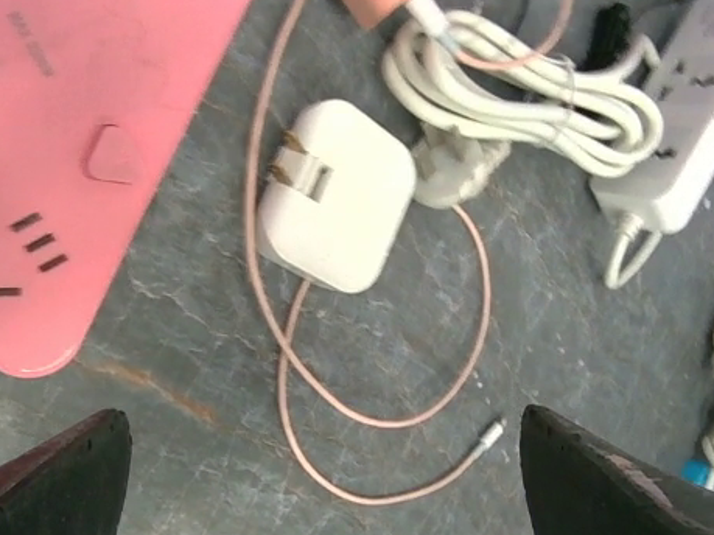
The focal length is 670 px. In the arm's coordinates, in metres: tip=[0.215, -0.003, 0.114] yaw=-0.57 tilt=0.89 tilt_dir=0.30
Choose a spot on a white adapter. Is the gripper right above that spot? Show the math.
White adapter: at (336, 198)
Spot straight below the gripper: (126, 335)
Error right in the image: about 0.078 m
Error up in the image: about 0.044 m
Image right, in the arm's axes = (cos(yaw), sin(yaw)) = (cos(-0.57), sin(-0.57)) = (0.842, -0.540)
Image up, in the arm's axes = (-sin(yaw), cos(yaw)) = (0.540, 0.842)
Move = error right * image right + error up * image up = 0.078 * (0.842, -0.540) + 0.044 * (0.540, 0.842) = (0.089, -0.005) m
New position = tip + move = (0.215, -0.003) + (0.089, -0.005) = (0.304, -0.008) m
Length of the move = sqrt(0.089^2 + (-0.005)^2) = 0.089 m
Lined up (within 0.02 m)? 0.089 >= 0.02, so no
